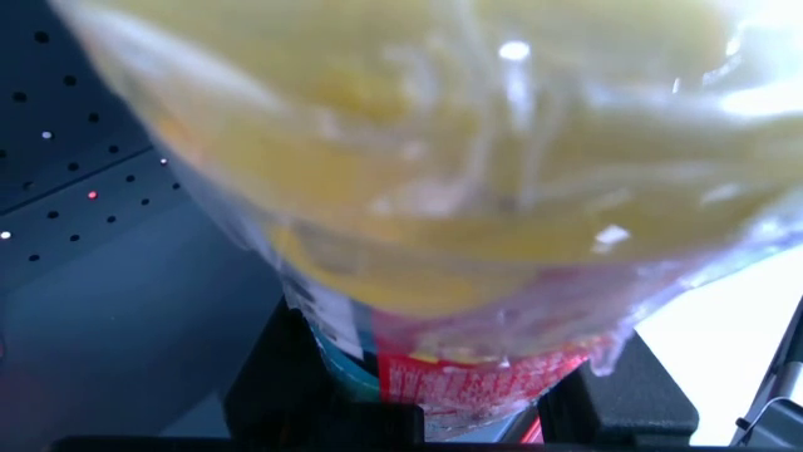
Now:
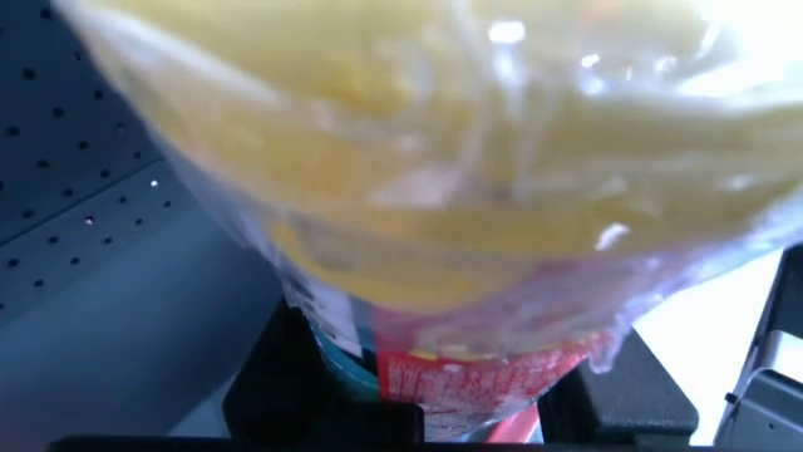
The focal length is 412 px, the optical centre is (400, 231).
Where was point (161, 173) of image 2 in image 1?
hidden
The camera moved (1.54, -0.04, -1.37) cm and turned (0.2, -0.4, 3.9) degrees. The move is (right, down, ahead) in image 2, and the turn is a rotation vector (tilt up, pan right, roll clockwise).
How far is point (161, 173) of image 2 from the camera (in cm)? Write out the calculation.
Match in image 1: hidden, so can't triangulate
Estimated depth ≈ 31.5 cm
